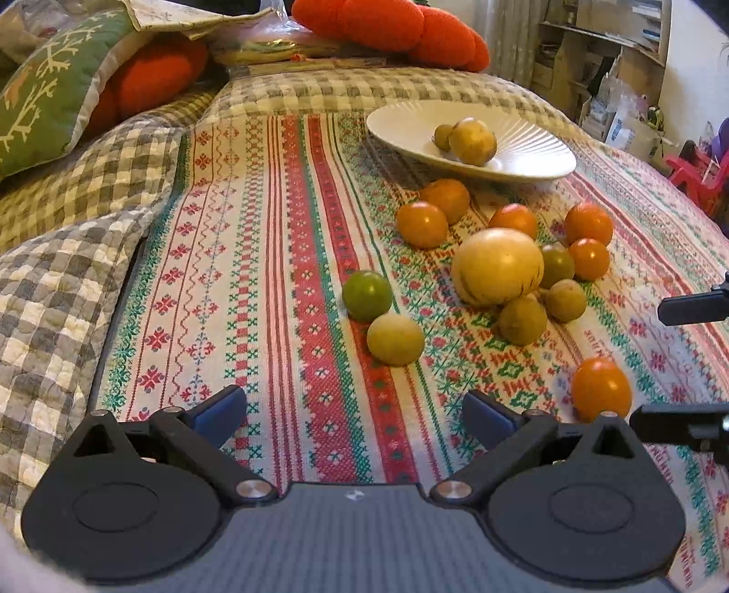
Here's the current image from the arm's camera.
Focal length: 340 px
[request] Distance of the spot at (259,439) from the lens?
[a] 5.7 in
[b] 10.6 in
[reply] [a] 5.7 in
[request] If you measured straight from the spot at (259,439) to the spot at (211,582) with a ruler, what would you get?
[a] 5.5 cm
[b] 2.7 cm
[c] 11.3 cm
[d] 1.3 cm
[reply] [c] 11.3 cm
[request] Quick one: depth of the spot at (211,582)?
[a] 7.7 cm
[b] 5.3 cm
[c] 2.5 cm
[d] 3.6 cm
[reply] [d] 3.6 cm
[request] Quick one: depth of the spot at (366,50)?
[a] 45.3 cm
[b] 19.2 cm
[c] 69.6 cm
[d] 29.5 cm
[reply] [a] 45.3 cm
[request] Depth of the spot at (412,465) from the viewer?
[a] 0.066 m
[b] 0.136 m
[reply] [b] 0.136 m
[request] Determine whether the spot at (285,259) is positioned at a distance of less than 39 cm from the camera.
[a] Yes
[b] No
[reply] [a] Yes
